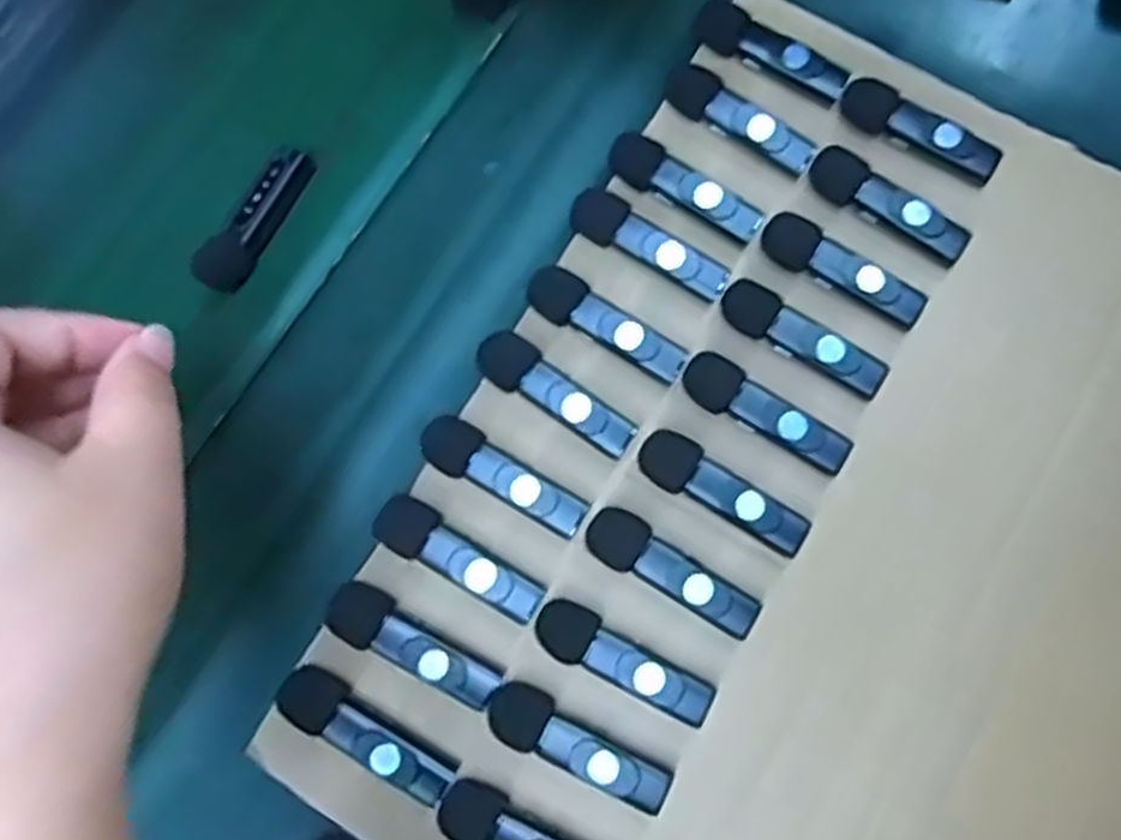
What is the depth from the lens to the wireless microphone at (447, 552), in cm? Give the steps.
Edge pixels: (382, 510), (536, 612)
Real size parallel to the image plane ≈ 6.4 cm
Size in pixels = sqrt((536 - 382)^2 + (612 - 510)^2) = 185 px
Focal length ≈ 910 px
Distance from the camera = focal length * real size / size in pixels = 910 * 6.4 / 185 = 31.5 cm
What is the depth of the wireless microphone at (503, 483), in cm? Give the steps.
Edge pixels: (425, 430), (580, 525)
Real size parallel to the image plane ≈ 6.5 cm
Size in pixels = sqrt((580 - 425)^2 + (525 - 430)^2) = 182 px
Distance from the camera = focal length * real size / size in pixels = 910 * 6.5 / 182 = 32.5 cm
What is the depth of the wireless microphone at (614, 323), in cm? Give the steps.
Edge pixels: (532, 278), (678, 375)
Real size parallel to the image plane ≈ 6.5 cm
Size in pixels = sqrt((678 - 532)^2 + (375 - 278)^2) = 175 px
Distance from the camera = focal length * real size / size in pixels = 910 * 6.5 / 175 = 33.8 cm
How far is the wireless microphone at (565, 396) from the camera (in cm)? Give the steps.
Edge pixels: (484, 342), (624, 450)
Real size parallel to the image plane ≈ 6.5 cm
Size in pixels = sqrt((624 - 484)^2 + (450 - 342)^2) = 177 px
Distance from the camera = focal length * real size / size in pixels = 910 * 6.5 / 177 = 33.4 cm
